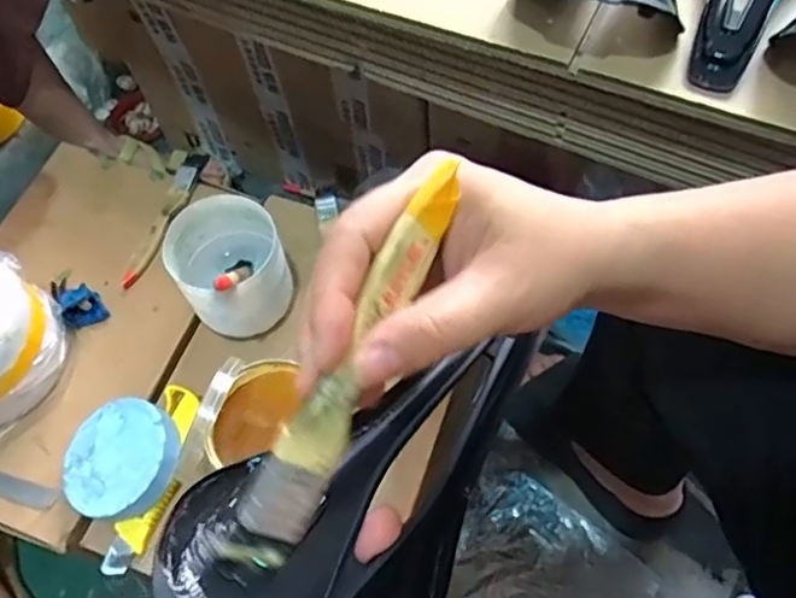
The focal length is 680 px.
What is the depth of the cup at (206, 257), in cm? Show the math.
Opposite edges: (227, 193), (227, 337)
Actual size parallel to the image plane: about 12.5 cm
Apparent size = 337 - 193 = 144 px
Depth = focal length * actual size / apparent size = 680 * 12.5 / 144 = 59.0 cm
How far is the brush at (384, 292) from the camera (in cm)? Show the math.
Opposite edges: (458, 158), (248, 564)
Actual size parallel to the image plane: about 15.7 cm
Apparent size = sqrt((458 - 248)^2 + (564 - 158)^2) = 457 px
Depth = focal length * actual size / apparent size = 680 * 15.7 / 457 = 23.4 cm
